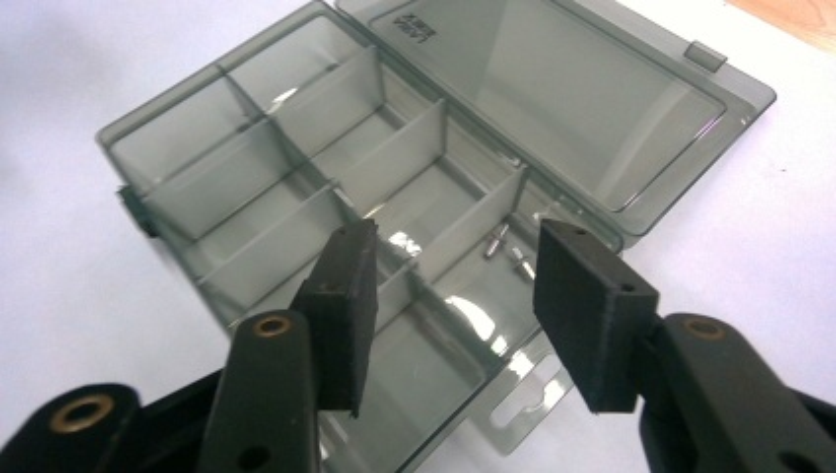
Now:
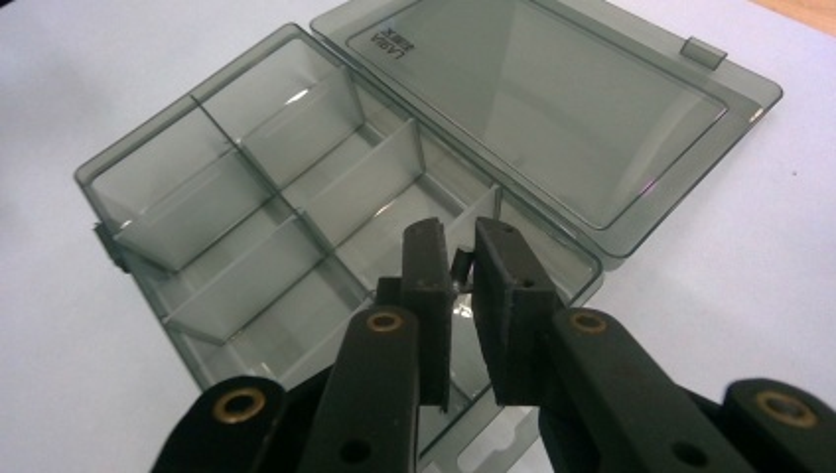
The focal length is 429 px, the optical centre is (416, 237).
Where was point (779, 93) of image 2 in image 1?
[773, 97]
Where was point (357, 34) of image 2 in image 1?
[380, 16]
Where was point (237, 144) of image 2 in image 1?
[267, 115]
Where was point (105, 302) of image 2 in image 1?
[119, 268]
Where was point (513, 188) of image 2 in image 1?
[542, 170]
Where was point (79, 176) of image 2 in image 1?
[103, 138]
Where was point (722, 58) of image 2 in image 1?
[723, 62]
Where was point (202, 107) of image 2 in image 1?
[228, 76]
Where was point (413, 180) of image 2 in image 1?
[432, 161]
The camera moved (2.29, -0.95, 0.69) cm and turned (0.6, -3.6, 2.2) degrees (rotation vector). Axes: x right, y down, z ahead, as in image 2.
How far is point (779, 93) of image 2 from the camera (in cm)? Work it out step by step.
Same point in image 1: (773, 97)
Lens distortion: small
Without the rotation = (773, 97) rotated by (-0.6, 3.6, -2.2) degrees = (814, 79)
Disparity in x = 814 - 779 = 35 px
Pixels from centre = 814 - 416 = 398 px
Depth = (focal length * move right - pixels from centre * move ahead) / disparity = (429 * 2.29 - 398 * 0.69) / 35 = (982.41 - 274.62) / 35 = 707.79 / 35 = 20.2 cm
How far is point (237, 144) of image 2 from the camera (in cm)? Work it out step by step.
Same point in image 1: (267, 115)
Lens distortion: small
Without the rotation = (267, 115) rotated by (-0.6, 3.6, -2.2) degrees = (293, 127)
Disparity in x = 293 - 237 = 56 px
Pixels from centre = 293 - 416 = -123 px
Depth = (focal length * move right - pixels from centre * move ahead) / disparity = (429 * 2.29 - (-123) * 0.69) / 56 = (982.41 - (-84.87)) / 56 = 1067.28 / 56 = 19.1 cm
